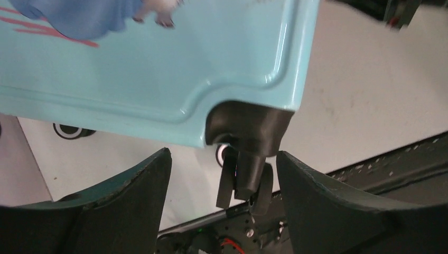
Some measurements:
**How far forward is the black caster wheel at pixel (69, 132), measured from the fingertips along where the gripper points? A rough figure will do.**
19 cm from the fingertips.

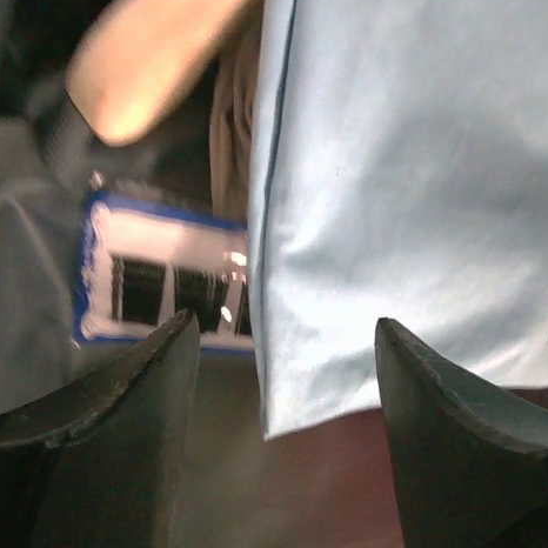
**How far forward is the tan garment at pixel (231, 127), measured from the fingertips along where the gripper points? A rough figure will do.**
11 cm from the fingertips.

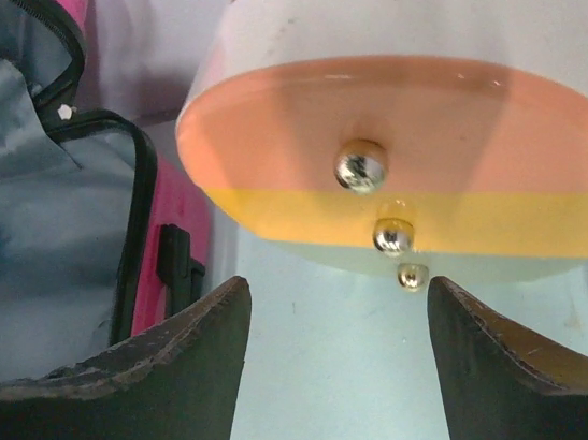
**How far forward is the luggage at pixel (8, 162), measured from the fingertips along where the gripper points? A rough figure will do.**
25 cm from the fingertips.

